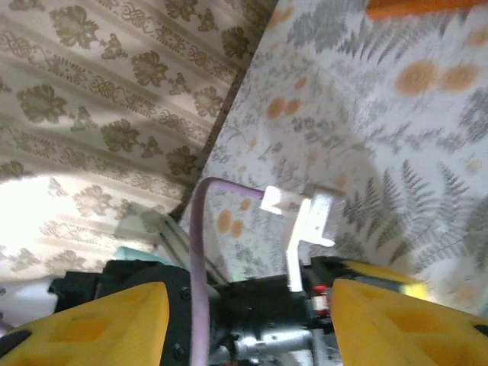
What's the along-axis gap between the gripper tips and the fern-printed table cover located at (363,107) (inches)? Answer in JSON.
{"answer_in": 11.1}
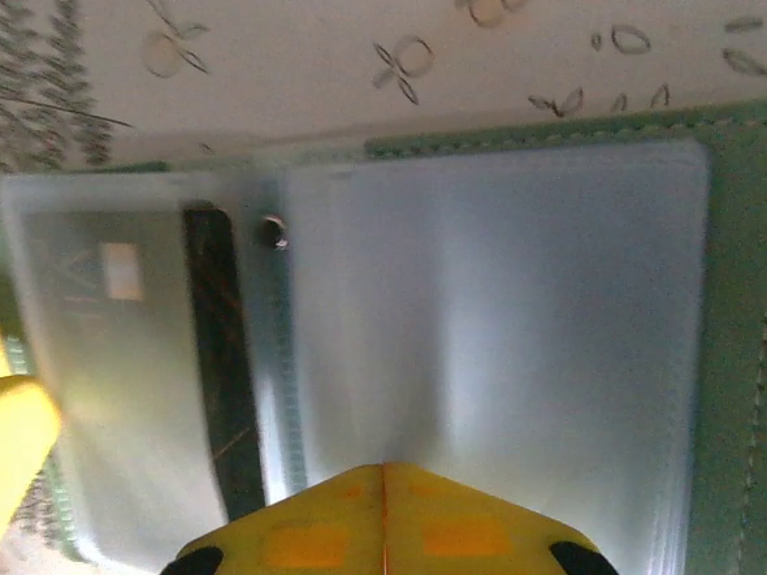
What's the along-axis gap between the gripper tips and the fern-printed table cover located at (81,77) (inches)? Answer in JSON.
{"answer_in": 1.9}
